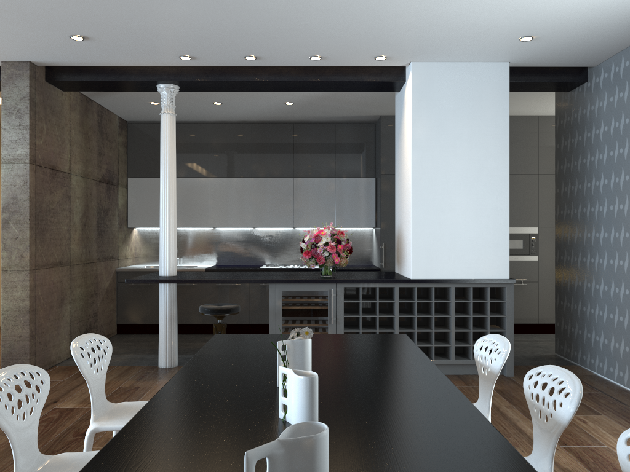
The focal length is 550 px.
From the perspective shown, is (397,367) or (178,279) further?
(178,279)

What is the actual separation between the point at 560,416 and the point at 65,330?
5334 millimetres

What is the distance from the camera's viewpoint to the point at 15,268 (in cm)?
514

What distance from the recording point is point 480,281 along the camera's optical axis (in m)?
5.17

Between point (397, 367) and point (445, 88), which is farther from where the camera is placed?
point (445, 88)

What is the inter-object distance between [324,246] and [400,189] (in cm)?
107

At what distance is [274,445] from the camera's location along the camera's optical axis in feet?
3.90

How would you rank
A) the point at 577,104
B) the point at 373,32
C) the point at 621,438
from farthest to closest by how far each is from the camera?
the point at 577,104 → the point at 373,32 → the point at 621,438

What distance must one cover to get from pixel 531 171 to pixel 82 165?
5.76 m

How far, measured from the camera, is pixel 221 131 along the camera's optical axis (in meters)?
7.84

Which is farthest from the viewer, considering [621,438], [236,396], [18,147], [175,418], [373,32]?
[18,147]

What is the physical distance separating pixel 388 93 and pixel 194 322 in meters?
3.93

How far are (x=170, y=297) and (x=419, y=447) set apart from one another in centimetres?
437

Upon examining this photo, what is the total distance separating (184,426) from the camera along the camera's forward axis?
69.1 inches

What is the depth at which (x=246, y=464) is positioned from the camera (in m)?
1.13

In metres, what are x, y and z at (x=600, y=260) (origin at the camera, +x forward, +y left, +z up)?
(5.21, -2.73, -0.24)

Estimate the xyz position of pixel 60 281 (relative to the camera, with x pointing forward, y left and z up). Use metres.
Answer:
(5.77, 2.69, -0.48)

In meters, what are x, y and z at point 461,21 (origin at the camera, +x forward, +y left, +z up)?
(4.19, -1.13, 1.65)

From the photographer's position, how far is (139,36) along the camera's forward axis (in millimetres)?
4509

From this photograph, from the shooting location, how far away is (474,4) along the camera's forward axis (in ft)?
12.7

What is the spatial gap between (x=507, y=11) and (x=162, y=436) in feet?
12.4

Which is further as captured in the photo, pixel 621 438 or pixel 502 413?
pixel 502 413

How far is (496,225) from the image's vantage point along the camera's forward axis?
518 cm
